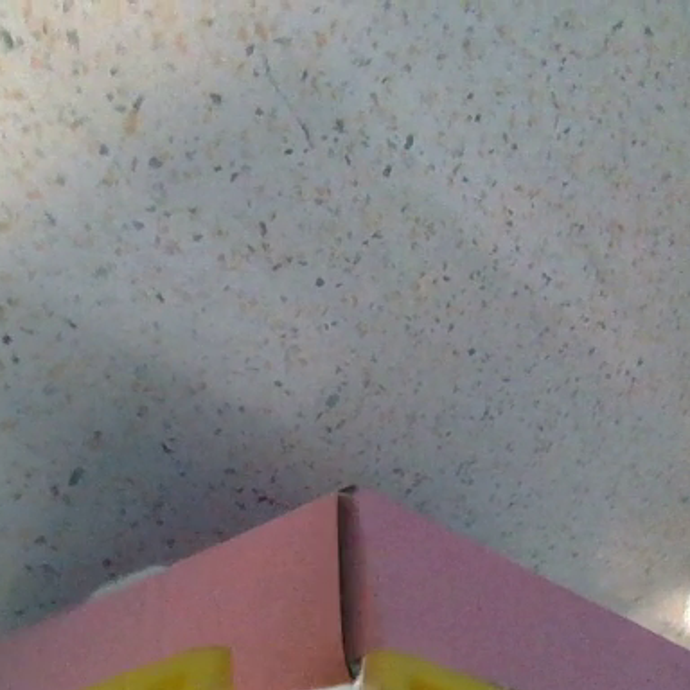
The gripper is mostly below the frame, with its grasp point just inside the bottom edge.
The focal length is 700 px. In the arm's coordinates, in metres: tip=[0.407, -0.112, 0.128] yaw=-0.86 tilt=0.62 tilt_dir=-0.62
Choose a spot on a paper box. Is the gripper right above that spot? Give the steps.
Paper box: at (349, 575)
Where the gripper would land: (49, 443)
Error right in the picture ~ 0.018 m
Error up in the picture ~ 0.006 m (as if seen from straight overhead; perspective puts the point's pixel below the landing spot)
Picture right, in the arm's axes = (cos(yaw), sin(yaw)) = (cos(-0.86), sin(-0.86)) = (0.652, -0.758)
Picture up, in the arm's axes = (-sin(yaw), cos(yaw)) = (0.758, 0.652)
Move = error right * picture right + error up * picture up = 0.018 * (0.652, -0.758) + 0.006 * (0.758, 0.652) = (0.016, -0.010) m
Goal = tip + move = (0.407, -0.112) + (0.016, -0.010) = (0.423, -0.122) m
Length of the move = sqrt(0.016**2 + (-0.010)**2) = 0.019 m
Lined up (within 0.02 m)? 0.019 < 0.02, so yes
